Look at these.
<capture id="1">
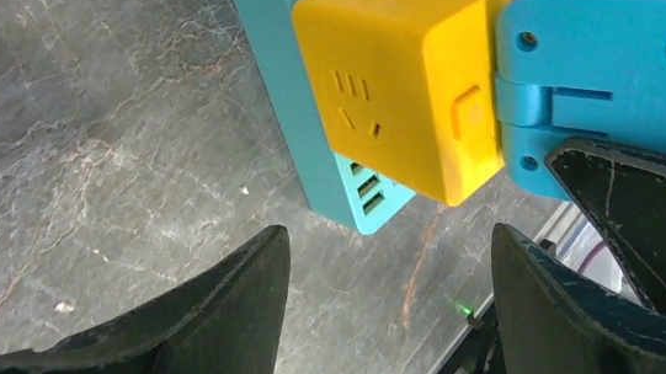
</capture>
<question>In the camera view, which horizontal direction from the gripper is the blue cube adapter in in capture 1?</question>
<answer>Right</answer>
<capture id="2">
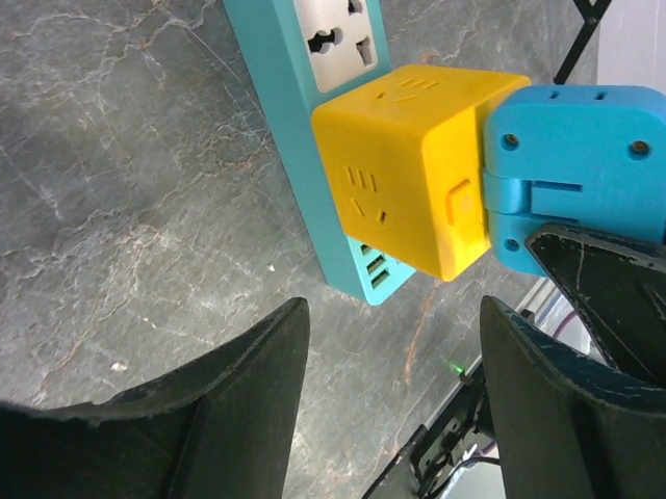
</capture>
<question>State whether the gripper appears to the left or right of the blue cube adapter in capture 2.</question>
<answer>Left</answer>
